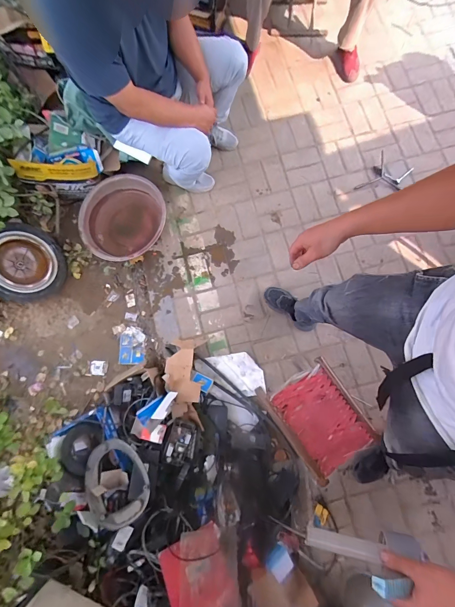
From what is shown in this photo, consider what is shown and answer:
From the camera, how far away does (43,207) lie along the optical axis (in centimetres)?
126.1

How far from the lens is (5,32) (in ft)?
3.847

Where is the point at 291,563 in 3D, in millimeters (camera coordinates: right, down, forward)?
(234, 946, 1051)

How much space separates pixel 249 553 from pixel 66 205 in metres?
1.659

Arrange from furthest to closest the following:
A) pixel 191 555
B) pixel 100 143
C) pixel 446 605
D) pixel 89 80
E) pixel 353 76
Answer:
pixel 353 76 > pixel 100 143 > pixel 191 555 > pixel 89 80 > pixel 446 605

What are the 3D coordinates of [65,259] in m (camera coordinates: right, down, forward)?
(-0.752, -0.203, 1.337)

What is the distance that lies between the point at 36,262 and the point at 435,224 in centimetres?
141.3

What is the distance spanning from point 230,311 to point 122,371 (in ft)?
1.813

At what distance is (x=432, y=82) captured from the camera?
1.419 meters

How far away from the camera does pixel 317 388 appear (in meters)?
0.987

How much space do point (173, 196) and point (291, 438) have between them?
1171mm

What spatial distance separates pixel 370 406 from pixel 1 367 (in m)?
1.620

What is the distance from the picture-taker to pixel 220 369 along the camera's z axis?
4.105 feet

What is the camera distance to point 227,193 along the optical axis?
4.508 feet

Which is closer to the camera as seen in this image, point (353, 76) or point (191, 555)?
point (191, 555)

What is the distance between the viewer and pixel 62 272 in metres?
1.322

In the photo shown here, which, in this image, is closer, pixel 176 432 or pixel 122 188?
pixel 176 432

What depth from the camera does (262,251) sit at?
1339 mm

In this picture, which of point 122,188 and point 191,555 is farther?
point 122,188

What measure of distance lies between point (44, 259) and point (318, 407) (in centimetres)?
127.9

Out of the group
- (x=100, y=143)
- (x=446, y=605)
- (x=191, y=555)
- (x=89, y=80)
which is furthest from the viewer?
(x=100, y=143)

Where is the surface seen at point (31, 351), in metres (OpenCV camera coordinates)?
(-0.889, 0.218, 1.308)

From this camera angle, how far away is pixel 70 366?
129.7 cm
